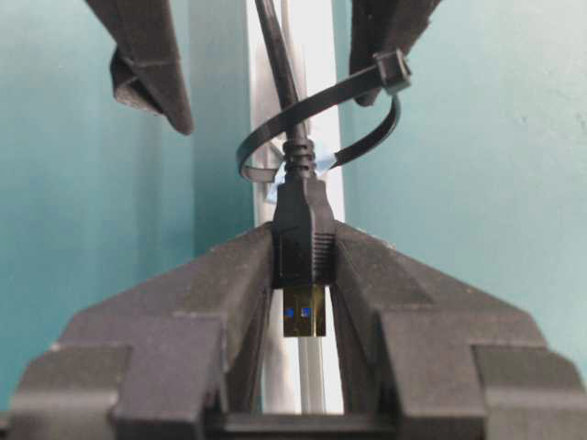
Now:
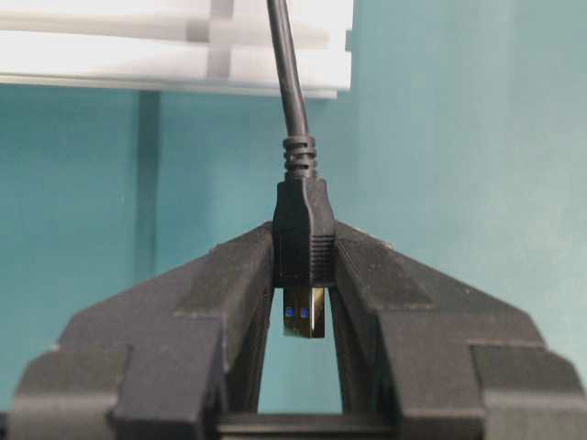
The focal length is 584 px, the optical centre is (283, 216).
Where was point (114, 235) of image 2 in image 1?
out of view
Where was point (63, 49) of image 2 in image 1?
out of view
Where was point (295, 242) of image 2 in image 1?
moved
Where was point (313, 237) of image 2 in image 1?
moved
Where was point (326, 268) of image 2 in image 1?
moved
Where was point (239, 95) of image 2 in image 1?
out of view
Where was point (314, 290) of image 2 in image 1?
moved
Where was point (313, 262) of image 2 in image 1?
moved
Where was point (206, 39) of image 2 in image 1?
out of view
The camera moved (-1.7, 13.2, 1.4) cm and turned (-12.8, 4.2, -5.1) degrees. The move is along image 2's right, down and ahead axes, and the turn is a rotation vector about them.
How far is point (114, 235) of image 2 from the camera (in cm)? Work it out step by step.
In image 1: out of view, so can't triangulate
Estimated depth ≈ 20.1 cm
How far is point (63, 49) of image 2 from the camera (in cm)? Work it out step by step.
In image 1: out of view, so can't triangulate
Estimated depth ≈ 16.8 cm
